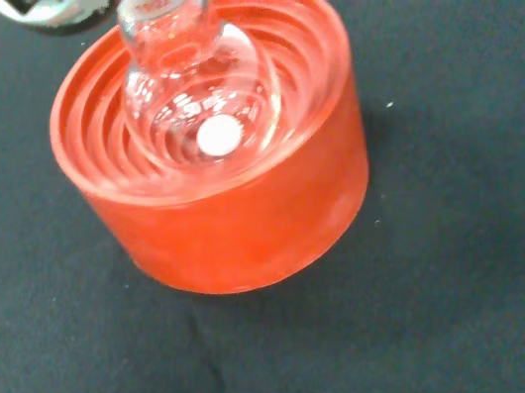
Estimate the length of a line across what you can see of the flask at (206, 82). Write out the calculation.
True span ≈ 4.4 cm
Edge pixels: (123, 86), (279, 80)
Apparent span = sqrt((279 - 123)^2 + (86 - 80)^2) = 156 px
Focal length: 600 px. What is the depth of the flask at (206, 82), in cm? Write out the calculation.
Depth = focal length * true span / apparent span = 600 * 4.4 / 156 = 16.9 cm
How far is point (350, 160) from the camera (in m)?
0.171
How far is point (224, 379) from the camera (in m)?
0.170
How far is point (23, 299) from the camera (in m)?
0.213
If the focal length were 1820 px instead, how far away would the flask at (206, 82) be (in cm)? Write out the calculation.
Depth = focal length * true span / apparent span = 1820 * 4.4 / 156 = 51.3 cm
